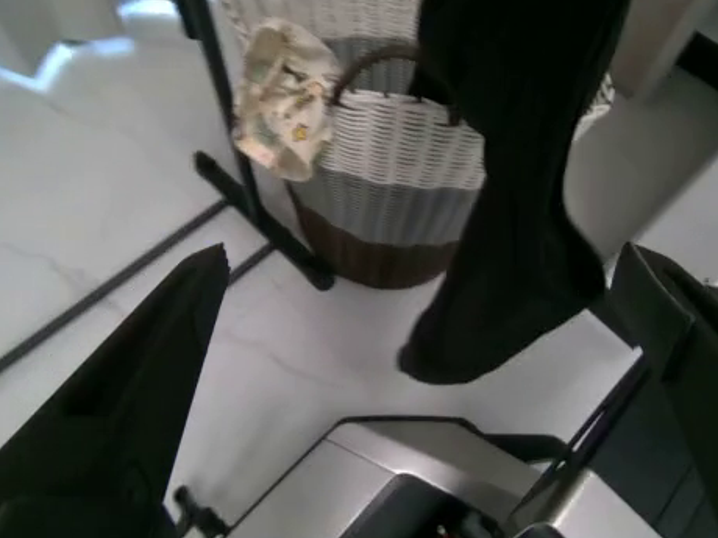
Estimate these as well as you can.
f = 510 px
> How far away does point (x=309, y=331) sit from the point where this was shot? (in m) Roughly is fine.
0.94 metres
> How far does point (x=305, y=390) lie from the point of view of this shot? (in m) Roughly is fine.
0.89 metres
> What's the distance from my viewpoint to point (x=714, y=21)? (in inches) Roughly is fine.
47 inches
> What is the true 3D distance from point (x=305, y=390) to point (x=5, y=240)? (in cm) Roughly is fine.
64 centimetres
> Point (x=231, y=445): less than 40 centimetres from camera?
No
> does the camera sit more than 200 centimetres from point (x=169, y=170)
No
